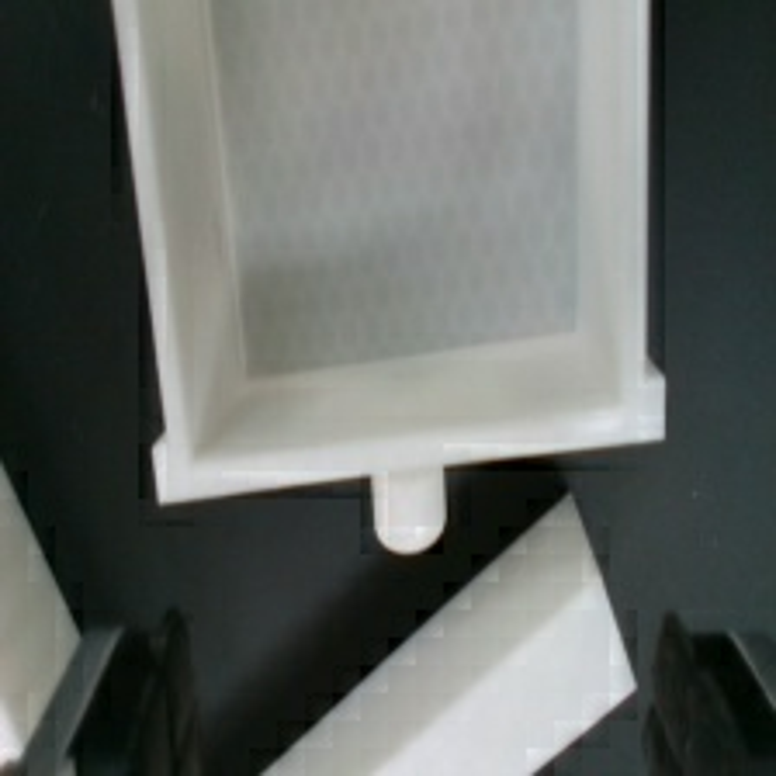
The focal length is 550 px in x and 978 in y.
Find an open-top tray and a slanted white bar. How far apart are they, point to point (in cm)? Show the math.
Open-top tray: pixel (400, 244), depth ~ 15.5 cm
Slanted white bar: pixel (521, 659), depth ~ 14.0 cm
Difference in the image plane ~ 6.9 cm
Depth difference = 15.5 - 14.0 = 1.5 cm
Distance = sqrt(difference in the image plane**2 + depth difference**2) = sqrt(6.9**2 + 1.5**2) = 7.1 cm
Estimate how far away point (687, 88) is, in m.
0.145
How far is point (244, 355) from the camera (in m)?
0.161
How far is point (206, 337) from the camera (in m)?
0.132
